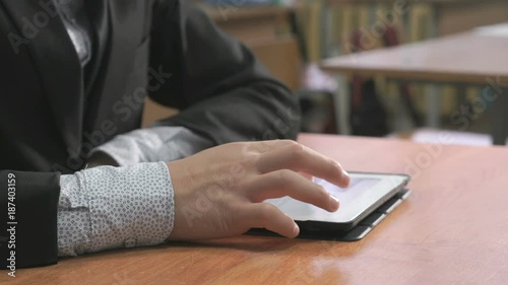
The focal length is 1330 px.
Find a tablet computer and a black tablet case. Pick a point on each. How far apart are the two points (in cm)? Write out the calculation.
Tablet computer: pixel (350, 202), depth ≈ 138.0 cm
Black tablet case: pixel (356, 229), depth ≈ 132.9 cm
Gap in the image plane ≈ 2.5 cm
Depth gap = 138.0 - 132.9 = 5.1 cm
Distance = √(gap in the image plane² + depth gap²) = √(2.5² + 5.1²) = 5.7 cm
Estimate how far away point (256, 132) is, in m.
1.69
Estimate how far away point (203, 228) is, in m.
1.30
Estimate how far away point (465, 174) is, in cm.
155.7
